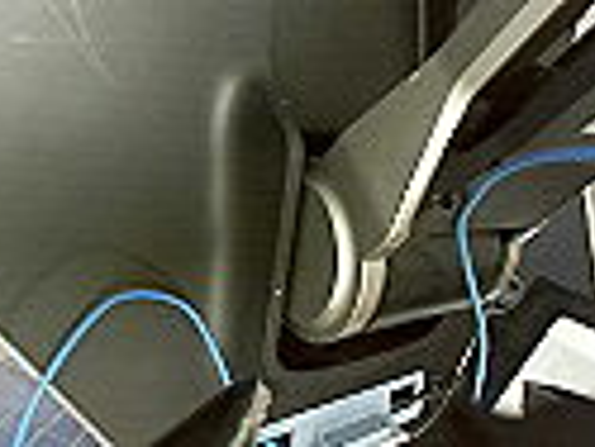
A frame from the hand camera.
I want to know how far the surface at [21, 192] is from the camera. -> 22.8 cm
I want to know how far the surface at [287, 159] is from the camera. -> 26.2 cm
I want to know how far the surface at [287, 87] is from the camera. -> 34.1 cm
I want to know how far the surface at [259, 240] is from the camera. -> 28.0 cm
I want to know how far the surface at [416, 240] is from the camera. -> 25.6 cm
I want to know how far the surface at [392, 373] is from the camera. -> 41.4 cm
